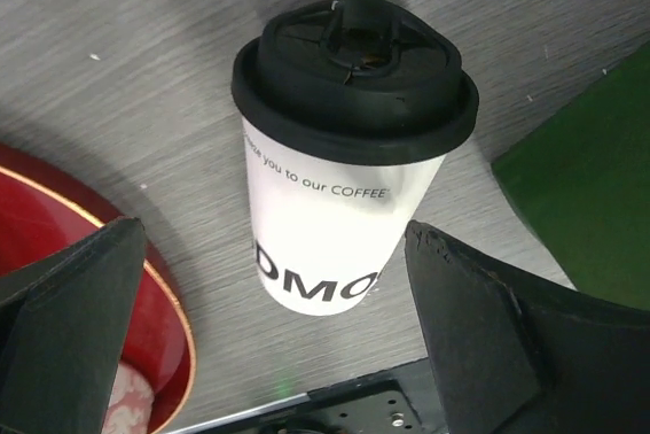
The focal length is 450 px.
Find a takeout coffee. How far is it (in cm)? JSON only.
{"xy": [355, 99], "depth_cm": 13.3}
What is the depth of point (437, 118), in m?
0.141
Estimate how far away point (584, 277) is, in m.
0.168
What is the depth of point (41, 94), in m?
0.218
